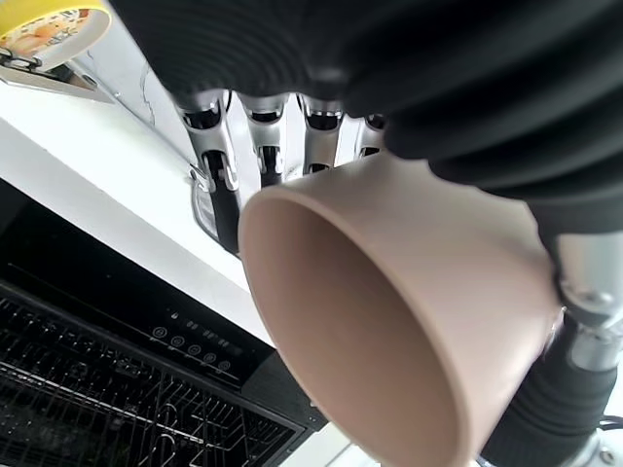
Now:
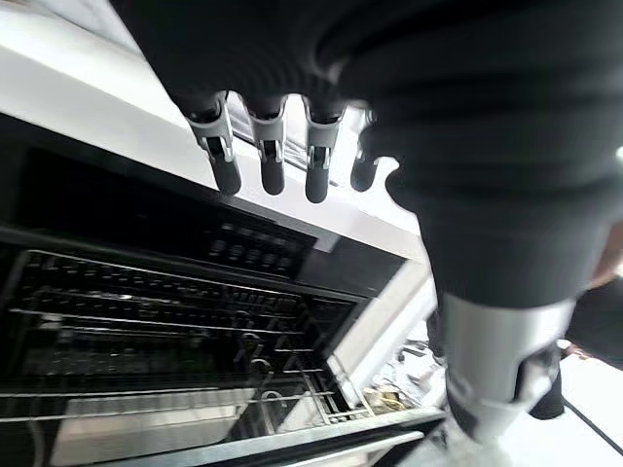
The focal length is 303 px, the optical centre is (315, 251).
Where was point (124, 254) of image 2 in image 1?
[62, 317]
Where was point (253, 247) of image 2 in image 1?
[196, 342]
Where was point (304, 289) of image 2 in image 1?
[241, 402]
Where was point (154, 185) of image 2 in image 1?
[116, 262]
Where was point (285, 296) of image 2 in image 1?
[217, 403]
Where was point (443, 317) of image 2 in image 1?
on the gripper
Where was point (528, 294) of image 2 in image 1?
on the gripper
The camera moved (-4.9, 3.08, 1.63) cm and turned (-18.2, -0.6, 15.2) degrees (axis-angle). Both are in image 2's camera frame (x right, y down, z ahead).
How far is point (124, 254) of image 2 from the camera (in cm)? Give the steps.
In image 1: (62, 317)
Lens distortion: small
With the camera's turn undone = (62, 317) rotated by (18.2, 0.6, -15.2) degrees = (92, 281)
Disparity in x = 92 - 124 = -32 px
Pixels from centre = 92 - 315 = -223 px
Depth = (focal length · move right - pixels from centre · move ahead) / disparity = (303 · (-4.9) - (-223) · 1.63) / (-32) = (-1484.7 - (-363.49)) / (-32) = -1121.21 / (-32) = 35.0 cm
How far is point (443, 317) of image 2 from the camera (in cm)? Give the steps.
In image 1: it moves with the camera, so can't triangulate
Depth by eye ≈ 8.5 cm
